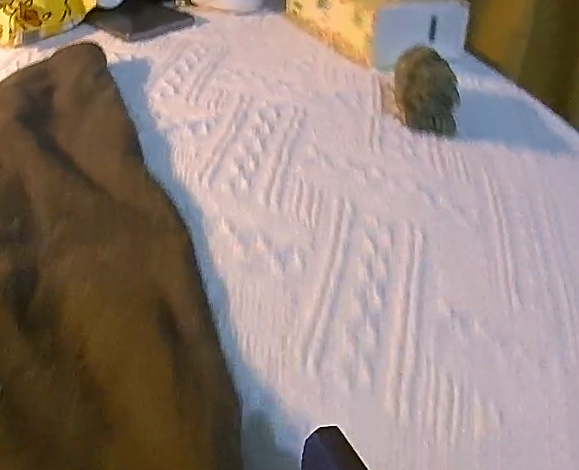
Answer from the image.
Prompt: What depth does the camera see the spot at column 418, row 410 at?
A) 8 cm B) 16 cm
Response: B) 16 cm

Prompt: distance from camera to the spot at column 372, row 328?
A) 8 cm B) 18 cm C) 27 cm D) 12 cm
Response: B) 18 cm

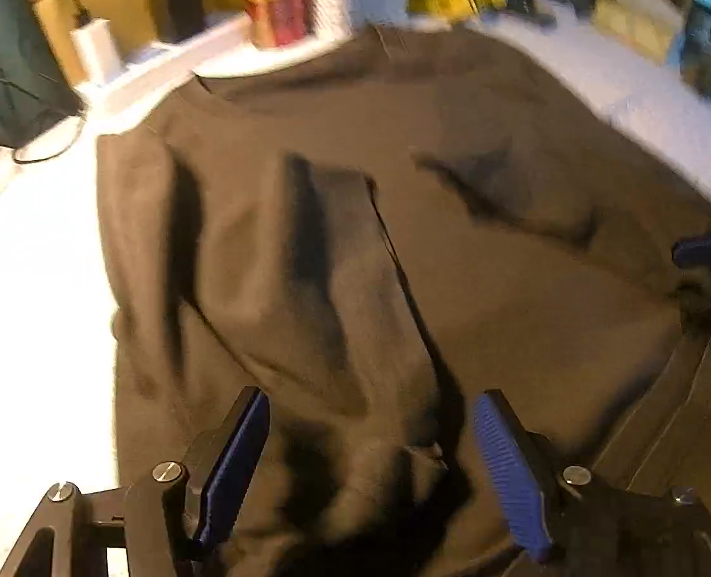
Prompt: What depth does the camera see the spot at column 359, row 132 at?
A) 47 cm B) 23 cm C) 99 cm
Response: B) 23 cm

Prompt: distance from camera to the spot at column 457, row 518?
A) 12 cm B) 20 cm
Response: A) 12 cm

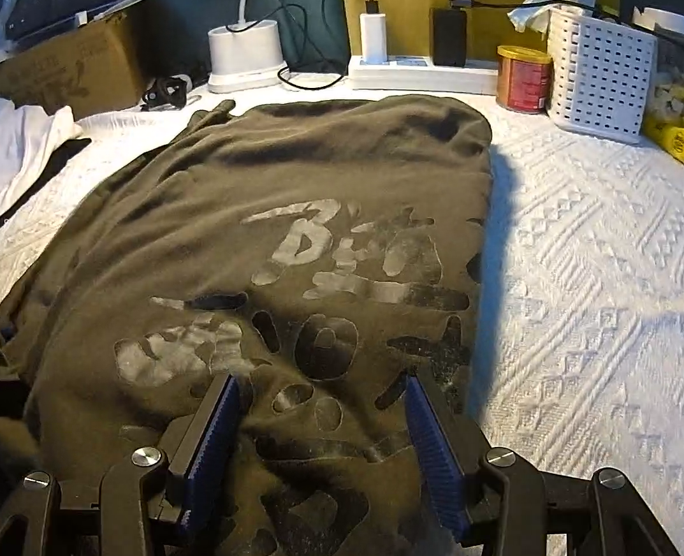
Prompt: What depth does the camera see the spot at column 217, row 442 at?
A) 9 cm B) 16 cm
Response: A) 9 cm

Prompt: distance from camera to the spot at column 445, row 275?
A) 16 cm B) 25 cm
Response: A) 16 cm

